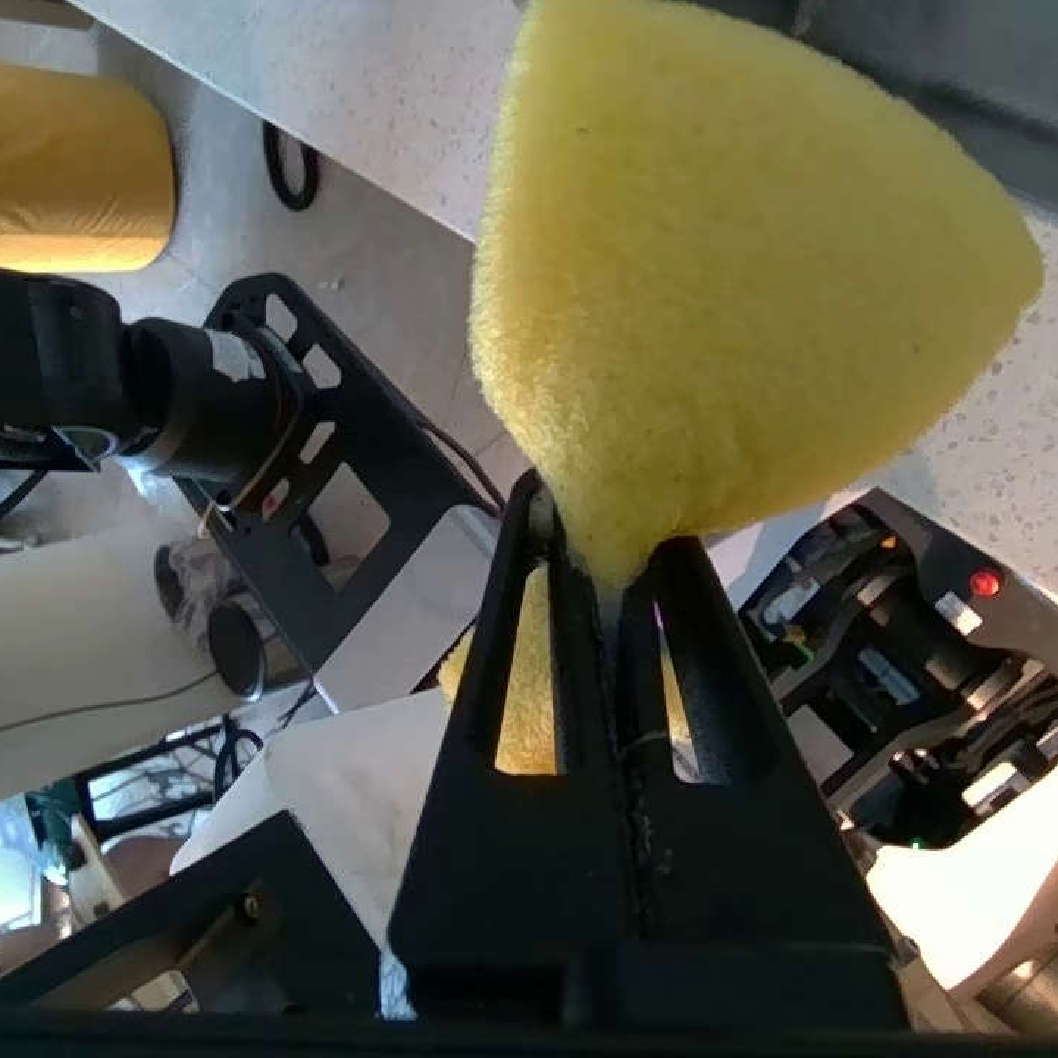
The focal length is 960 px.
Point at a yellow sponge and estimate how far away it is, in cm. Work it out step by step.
Location: (756, 276)
Endpoints: (476, 371), (912, 110)
Size in the image = √((912 − 476)² + (371 − 110)²) = 508 px
Real size ≈ 5.0 cm
Depth = focal length × real size ÷ size in the image = 960 × 5.0 ÷ 508 = 9.4 cm
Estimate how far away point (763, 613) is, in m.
1.112
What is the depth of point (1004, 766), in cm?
98.9
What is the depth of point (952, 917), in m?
1.038
